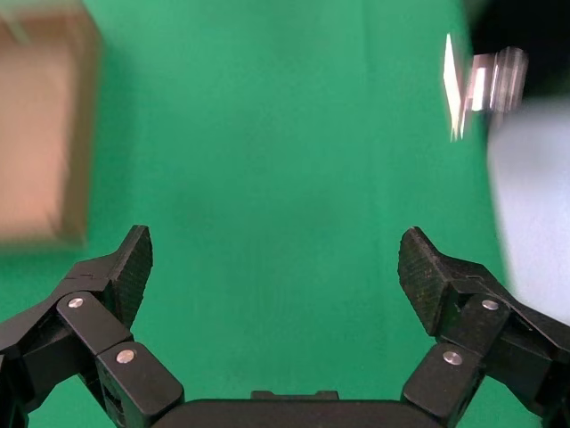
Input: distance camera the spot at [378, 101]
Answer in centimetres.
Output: 37.1 cm
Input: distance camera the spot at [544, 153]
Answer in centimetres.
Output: 44.2 cm
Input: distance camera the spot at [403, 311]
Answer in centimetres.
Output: 32.2 cm
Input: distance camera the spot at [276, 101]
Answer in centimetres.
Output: 36.8 cm
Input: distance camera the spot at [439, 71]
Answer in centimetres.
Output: 38.2 cm
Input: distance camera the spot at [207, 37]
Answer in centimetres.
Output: 38.6 cm
